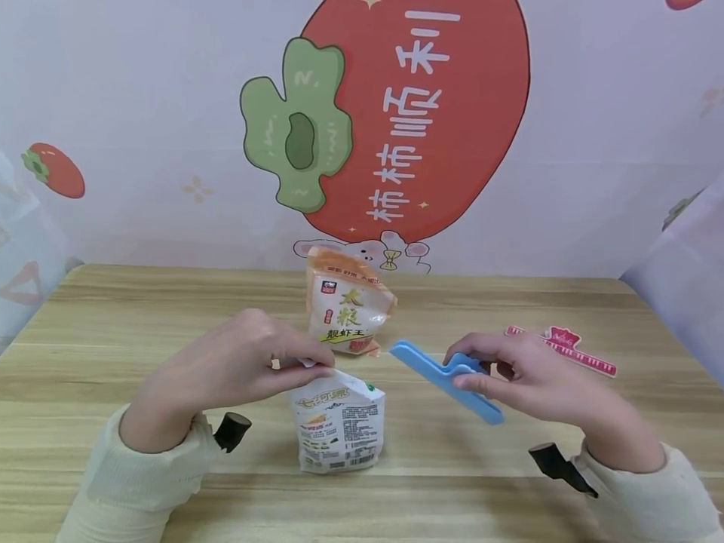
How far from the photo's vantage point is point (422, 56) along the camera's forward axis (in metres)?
0.38

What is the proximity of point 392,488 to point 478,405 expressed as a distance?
5.28 inches

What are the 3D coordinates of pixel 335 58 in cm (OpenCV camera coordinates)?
(-2.9, -24.7, 36.8)

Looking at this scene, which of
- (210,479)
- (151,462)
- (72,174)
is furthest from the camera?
(72,174)

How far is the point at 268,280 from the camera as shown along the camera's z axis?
1.952ft

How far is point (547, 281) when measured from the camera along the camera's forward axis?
2.136ft

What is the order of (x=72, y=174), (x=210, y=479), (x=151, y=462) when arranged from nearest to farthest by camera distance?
(x=151, y=462)
(x=210, y=479)
(x=72, y=174)

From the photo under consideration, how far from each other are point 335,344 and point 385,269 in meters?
0.21

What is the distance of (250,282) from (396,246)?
258mm

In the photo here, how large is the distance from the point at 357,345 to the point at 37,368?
43.7 centimetres

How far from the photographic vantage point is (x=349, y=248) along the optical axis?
0.60m

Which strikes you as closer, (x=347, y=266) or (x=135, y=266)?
(x=347, y=266)

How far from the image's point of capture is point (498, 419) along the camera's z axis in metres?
0.38

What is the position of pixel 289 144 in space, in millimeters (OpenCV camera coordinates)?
(-92, -178, 437)

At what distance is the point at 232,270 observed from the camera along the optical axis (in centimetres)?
60.2

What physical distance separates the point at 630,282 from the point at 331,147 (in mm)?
621

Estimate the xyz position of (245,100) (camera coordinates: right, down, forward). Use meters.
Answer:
(-0.133, -0.217, 0.391)

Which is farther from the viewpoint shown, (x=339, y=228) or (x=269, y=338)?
(x=339, y=228)

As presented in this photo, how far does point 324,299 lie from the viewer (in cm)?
45.3

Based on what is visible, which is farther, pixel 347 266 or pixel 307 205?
pixel 307 205

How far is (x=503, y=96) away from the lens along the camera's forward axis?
1.358ft

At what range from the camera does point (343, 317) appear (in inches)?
18.40

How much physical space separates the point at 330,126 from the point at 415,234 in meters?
0.24
